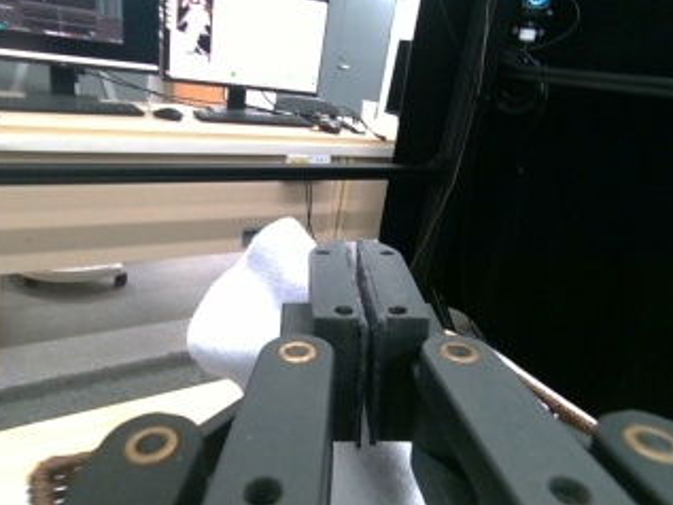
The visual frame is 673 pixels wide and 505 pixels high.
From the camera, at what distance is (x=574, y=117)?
1.33m

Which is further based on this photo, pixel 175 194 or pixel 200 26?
pixel 200 26

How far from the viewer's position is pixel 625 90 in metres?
1.15

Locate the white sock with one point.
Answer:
(247,302)

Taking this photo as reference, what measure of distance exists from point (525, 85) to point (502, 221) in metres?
0.42

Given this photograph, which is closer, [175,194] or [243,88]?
[175,194]

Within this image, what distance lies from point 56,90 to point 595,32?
5.471ft

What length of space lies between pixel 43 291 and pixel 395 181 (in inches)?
56.24

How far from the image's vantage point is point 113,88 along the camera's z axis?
1.78 meters

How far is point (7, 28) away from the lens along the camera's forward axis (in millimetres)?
1318

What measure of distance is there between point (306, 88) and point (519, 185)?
89.9cm

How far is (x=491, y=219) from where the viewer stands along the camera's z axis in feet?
5.18

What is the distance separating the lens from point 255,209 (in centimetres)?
158.2

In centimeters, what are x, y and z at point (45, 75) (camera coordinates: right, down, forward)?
(-105.1, -64.1, 158.3)

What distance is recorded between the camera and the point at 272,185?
157.6cm

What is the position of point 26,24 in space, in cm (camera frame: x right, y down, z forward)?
(-95.1, -70.1, 133.8)

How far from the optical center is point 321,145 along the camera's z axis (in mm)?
1547

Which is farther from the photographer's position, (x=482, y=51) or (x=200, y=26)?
(x=200, y=26)
